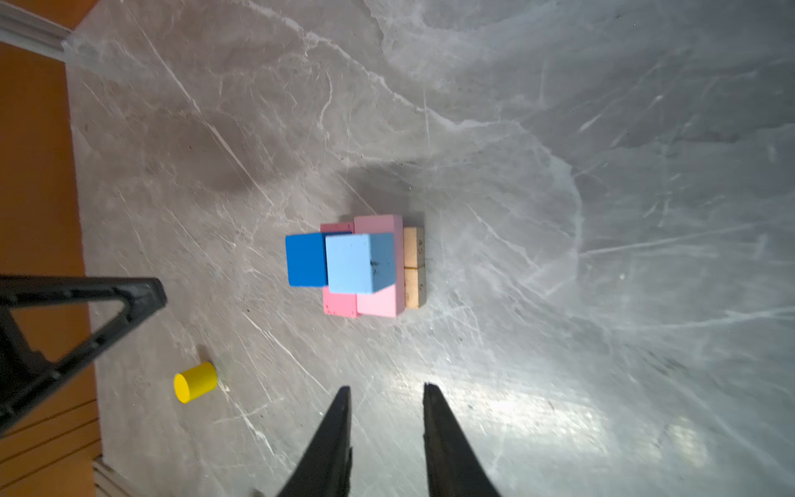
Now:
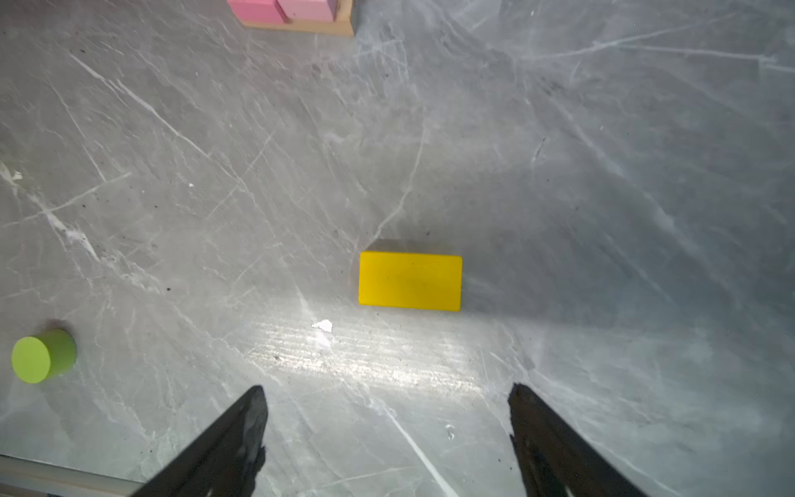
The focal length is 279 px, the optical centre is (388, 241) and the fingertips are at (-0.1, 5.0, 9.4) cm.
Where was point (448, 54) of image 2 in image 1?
[522, 321]
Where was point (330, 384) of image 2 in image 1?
out of view
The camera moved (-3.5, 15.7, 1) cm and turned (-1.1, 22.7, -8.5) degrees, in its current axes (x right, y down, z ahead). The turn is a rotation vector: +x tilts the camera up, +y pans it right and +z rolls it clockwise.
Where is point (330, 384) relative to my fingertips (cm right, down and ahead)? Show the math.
In image 1: out of view, so can't triangulate
Depth by eye ≈ 18.6 cm
Right of the camera ≈ -3.9 cm
Down from the camera ≈ 9.0 cm
Offset = (right, down, depth) − fingertips = (-3.9, 9.0, 18.6) − (-0.1, 5.0, 9.4) = (-3.8, 4.0, 9.2) cm
Is that point where the fingertips would close? no
